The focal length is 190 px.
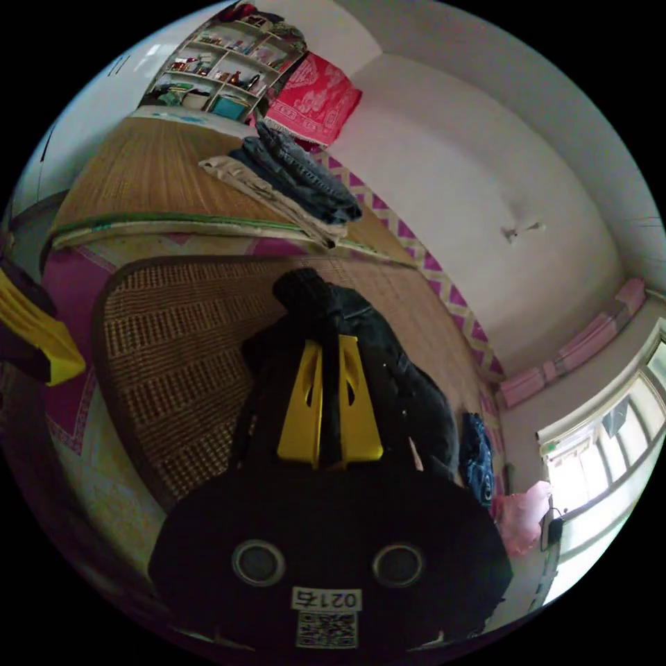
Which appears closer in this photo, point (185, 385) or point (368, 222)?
point (185, 385)

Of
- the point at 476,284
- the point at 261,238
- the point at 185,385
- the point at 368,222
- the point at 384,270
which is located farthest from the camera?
the point at 476,284

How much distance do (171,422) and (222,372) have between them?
0.089 metres

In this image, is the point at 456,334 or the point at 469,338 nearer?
the point at 456,334

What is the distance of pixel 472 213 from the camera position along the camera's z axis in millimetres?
1617

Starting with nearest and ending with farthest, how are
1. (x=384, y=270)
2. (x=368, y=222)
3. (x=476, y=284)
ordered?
1. (x=384, y=270)
2. (x=368, y=222)
3. (x=476, y=284)

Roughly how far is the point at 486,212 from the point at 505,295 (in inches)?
38.15

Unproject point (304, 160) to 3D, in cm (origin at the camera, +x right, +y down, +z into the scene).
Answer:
(-9.3, -56.9, 47.8)

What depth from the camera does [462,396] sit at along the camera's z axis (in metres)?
0.835

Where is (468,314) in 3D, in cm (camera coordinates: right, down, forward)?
(159.3, -26.9, 199.3)

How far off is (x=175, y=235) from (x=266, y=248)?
0.707 feet

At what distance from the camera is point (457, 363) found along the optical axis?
1056 mm

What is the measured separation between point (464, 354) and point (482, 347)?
98.5cm

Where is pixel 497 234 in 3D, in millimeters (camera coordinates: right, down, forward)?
(1816, -1137, 1547)

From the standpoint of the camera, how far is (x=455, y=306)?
2045mm

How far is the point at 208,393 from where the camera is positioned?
0.663ft

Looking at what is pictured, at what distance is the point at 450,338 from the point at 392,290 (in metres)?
0.725

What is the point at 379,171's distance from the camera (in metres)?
1.988

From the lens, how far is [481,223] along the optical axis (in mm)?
1605

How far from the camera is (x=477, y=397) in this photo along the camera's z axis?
1.082 metres

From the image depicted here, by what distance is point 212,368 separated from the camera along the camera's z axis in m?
0.220

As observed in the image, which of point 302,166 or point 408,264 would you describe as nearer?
point 302,166

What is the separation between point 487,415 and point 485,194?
2262 millimetres
